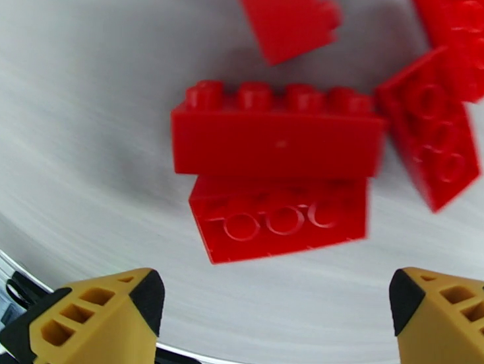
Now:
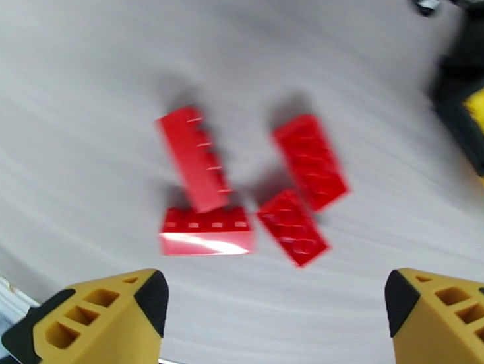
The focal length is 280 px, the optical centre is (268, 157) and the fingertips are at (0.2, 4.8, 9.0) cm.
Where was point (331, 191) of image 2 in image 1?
out of view
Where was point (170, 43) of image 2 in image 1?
out of view
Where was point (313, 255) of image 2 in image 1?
[458, 188]
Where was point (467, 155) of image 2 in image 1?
out of view
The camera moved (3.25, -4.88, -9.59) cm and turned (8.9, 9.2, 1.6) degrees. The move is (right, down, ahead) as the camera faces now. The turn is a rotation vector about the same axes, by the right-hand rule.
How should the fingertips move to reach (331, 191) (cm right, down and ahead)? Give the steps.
Match in image 1: out of view, so can't triangulate
Estimated depth ~ 19.7 cm
Right of the camera ~ 4.6 cm
Down from the camera ~ 2.4 cm
Offset = (right, down, depth) - fingertips = (4.6, 2.4, 19.7) - (0.2, 4.8, 9.0) = (4.4, -2.4, 10.7) cm
Between the fingers? no
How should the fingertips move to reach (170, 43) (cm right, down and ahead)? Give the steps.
Match in image 1: out of view, so can't triangulate
Estimated depth ~ 16.8 cm
Right of the camera ~ -6.6 cm
Down from the camera ~ -7.7 cm
Offset = (right, down, depth) - fingertips = (-6.6, -7.7, 16.8) - (0.2, 4.8, 9.0) = (-6.8, -12.5, 7.8) cm
Between the fingers? no
